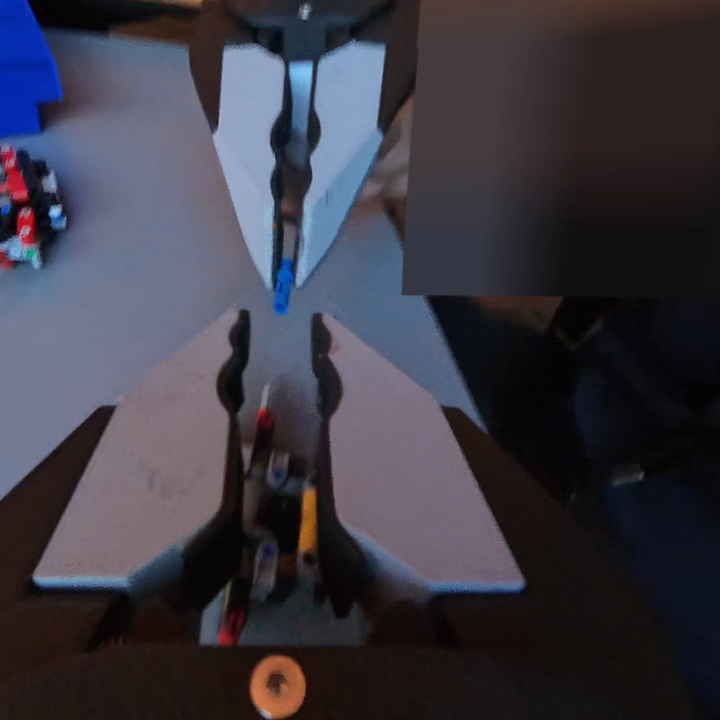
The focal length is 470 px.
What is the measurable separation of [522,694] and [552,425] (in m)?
0.31

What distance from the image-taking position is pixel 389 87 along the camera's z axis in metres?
0.18

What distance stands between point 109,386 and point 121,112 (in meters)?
0.27

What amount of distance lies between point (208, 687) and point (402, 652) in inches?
0.85

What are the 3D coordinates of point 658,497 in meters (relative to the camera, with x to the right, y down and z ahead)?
(0.145, 0.069, 0.265)

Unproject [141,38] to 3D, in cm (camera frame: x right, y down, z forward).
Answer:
(-23.4, -34.2, 46.3)

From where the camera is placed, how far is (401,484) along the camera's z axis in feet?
0.26

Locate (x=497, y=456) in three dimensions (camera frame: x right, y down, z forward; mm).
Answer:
(23, 17, 89)

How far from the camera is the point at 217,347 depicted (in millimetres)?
108

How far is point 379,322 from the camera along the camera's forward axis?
297 mm

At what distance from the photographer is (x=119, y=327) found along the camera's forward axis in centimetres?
23.7

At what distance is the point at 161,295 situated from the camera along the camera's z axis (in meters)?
0.26

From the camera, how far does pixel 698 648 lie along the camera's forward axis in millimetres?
243

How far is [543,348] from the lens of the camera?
46.0 centimetres

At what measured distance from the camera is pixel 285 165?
0.23 m
